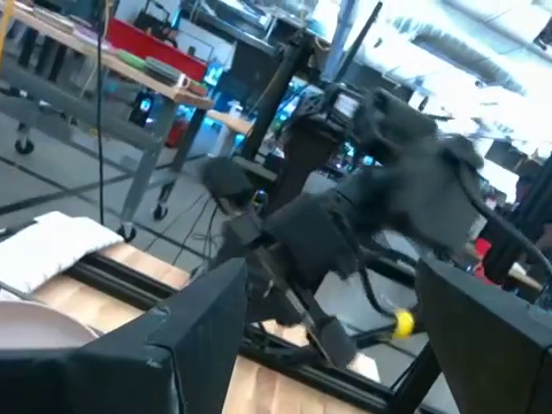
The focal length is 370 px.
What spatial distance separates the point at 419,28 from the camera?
4125 mm

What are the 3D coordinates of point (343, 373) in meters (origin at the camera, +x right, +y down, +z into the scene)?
(0.127, 0.314, 0.692)

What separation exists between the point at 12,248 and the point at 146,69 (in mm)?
1793

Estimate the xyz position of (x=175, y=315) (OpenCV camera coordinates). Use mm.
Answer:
(-19, 20, 71)

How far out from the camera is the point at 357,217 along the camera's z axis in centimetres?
29.5

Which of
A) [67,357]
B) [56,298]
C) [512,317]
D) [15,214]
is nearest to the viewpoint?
[67,357]

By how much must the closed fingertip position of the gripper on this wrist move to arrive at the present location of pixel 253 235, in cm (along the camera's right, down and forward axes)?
(-3.5, 0.1, 17.5)

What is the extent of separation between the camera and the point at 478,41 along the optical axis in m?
3.977

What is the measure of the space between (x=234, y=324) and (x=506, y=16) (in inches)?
183.60

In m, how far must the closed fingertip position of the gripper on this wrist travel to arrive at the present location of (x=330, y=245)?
0.165

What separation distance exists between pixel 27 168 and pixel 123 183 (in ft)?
2.093

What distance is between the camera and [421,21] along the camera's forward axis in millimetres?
4098

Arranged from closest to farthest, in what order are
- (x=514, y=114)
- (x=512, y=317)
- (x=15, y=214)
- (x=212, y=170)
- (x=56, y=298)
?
(x=512, y=317)
(x=212, y=170)
(x=56, y=298)
(x=15, y=214)
(x=514, y=114)

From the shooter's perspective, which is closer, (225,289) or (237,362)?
(225,289)

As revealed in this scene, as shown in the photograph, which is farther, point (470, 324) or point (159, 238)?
point (159, 238)

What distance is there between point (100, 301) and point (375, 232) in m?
0.501

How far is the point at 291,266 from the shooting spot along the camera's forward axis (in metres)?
0.280

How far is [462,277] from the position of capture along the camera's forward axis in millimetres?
85

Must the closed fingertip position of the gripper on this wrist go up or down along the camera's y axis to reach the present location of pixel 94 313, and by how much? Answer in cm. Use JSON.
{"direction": "down", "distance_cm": 14.3}

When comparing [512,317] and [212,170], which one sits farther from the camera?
[212,170]

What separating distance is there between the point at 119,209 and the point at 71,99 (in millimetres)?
785

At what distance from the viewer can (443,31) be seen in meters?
4.054

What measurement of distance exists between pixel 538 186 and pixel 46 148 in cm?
354.9

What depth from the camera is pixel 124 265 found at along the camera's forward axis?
0.728 m

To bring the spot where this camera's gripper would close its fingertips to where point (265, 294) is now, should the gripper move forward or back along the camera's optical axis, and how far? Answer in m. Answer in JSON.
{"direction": "forward", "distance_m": 0.171}

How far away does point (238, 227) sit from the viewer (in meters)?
0.284

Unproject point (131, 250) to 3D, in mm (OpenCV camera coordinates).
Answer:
(-297, 89, 792)
